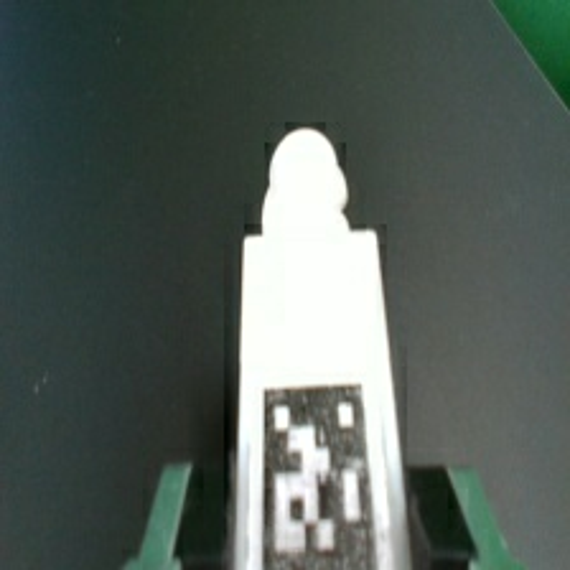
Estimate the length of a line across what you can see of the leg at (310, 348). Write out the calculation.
True size ≈ 2.9 cm
Edges: (240, 348), (388, 348)
Apparent size = 388 − 240 = 148 px
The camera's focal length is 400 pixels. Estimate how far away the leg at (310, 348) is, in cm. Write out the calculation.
Depth = focal length × true size ÷ apparent size = 400 × 2.9 ÷ 148 = 7.8 cm
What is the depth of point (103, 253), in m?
0.13
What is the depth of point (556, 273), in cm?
12.8
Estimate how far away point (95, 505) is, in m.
0.10
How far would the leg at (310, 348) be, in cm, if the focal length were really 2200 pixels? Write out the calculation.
Depth = focal length × true size ÷ apparent size = 2200 × 2.9 ÷ 148 = 43.1 cm
